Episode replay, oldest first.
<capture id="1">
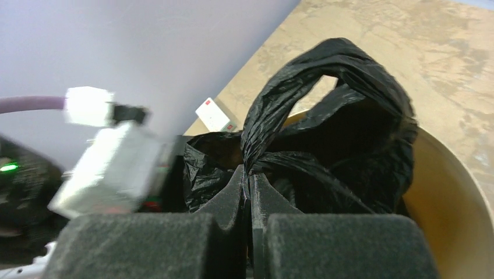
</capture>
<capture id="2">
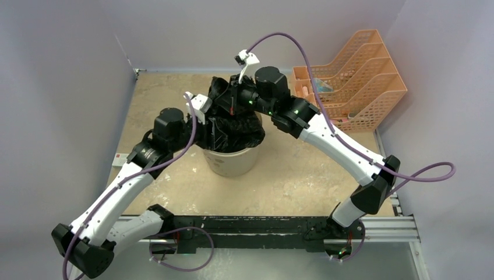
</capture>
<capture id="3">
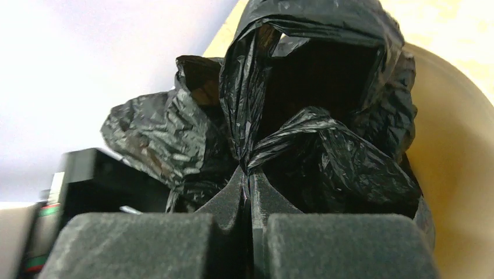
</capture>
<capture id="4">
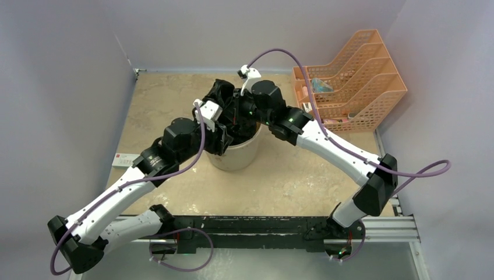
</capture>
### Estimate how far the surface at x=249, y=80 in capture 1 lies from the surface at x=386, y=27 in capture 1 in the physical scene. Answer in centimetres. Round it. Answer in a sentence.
That's roughly 33 cm.

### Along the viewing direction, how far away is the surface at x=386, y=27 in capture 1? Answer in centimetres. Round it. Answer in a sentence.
The camera is 53 cm from the surface at x=386, y=27 in capture 1.

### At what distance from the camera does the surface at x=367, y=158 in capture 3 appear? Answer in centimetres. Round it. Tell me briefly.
Roughly 12 cm.

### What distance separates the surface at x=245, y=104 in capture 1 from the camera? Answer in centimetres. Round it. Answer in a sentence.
That's 64 cm.

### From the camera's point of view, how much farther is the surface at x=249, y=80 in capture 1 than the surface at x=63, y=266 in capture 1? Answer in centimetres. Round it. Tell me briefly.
63 cm behind.

